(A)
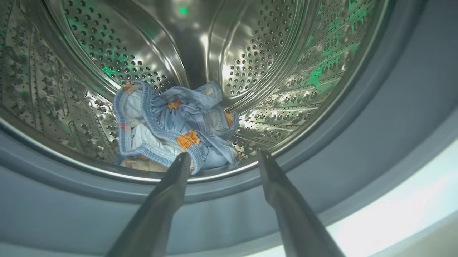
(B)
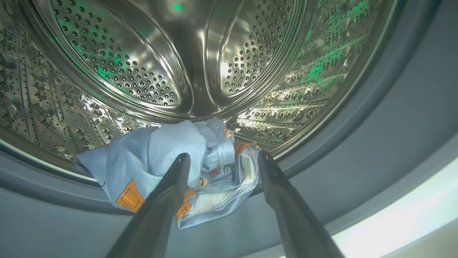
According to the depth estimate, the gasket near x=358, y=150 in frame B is 0.128 meters from the camera.
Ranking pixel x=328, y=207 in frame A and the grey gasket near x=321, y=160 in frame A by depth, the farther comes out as the grey gasket near x=321, y=160 in frame A.
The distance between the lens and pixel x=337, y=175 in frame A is 0.137 meters.
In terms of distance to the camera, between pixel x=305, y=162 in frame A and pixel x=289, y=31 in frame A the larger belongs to pixel x=289, y=31 in frame A.
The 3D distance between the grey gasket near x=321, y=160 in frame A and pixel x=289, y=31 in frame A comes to 0.349 meters.
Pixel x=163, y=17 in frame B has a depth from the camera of 0.320 meters.
